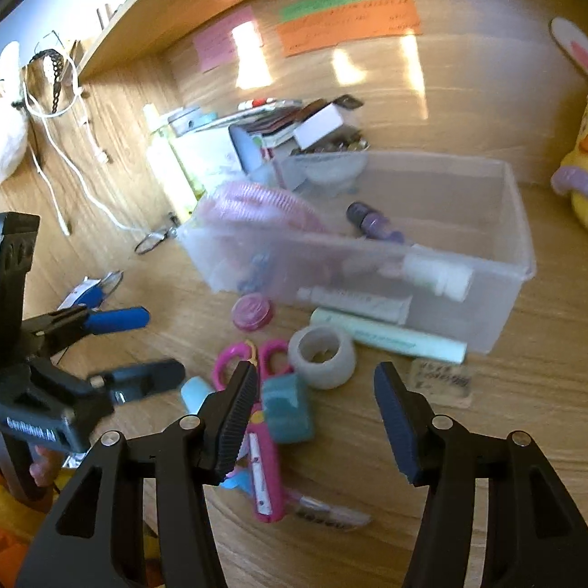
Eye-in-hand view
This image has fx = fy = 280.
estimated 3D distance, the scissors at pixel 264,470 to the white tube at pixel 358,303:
11.7 cm
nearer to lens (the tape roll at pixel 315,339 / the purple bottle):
the tape roll
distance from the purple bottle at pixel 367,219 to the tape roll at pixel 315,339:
12.2 cm
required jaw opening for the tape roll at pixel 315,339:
3.8 cm
